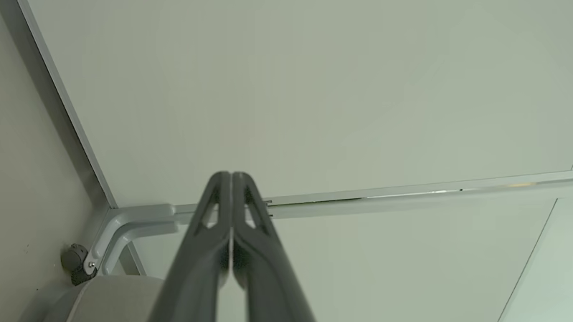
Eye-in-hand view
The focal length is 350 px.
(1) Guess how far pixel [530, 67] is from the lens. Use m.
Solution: 0.785 metres.
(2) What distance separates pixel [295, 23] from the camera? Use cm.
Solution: 68.6 centimetres.
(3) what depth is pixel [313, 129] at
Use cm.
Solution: 82.5 centimetres.
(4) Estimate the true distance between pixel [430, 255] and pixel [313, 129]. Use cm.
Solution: 56.8 centimetres.
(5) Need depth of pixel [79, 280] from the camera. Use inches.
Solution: 30.5 inches.
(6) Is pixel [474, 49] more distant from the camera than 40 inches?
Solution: No.
